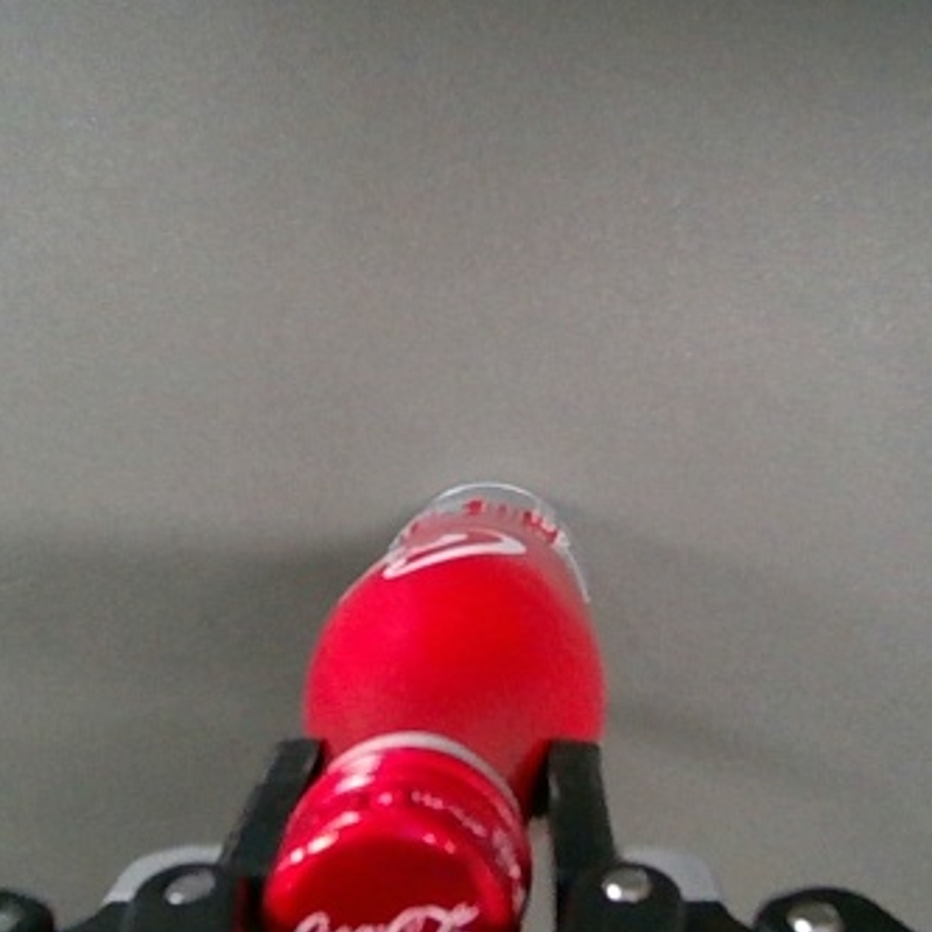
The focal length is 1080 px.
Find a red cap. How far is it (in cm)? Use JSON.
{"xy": [398, 888], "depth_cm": 11.1}
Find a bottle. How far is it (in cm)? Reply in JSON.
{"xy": [454, 664], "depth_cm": 15.9}
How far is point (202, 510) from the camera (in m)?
0.288
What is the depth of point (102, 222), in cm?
28.5
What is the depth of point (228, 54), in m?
0.281
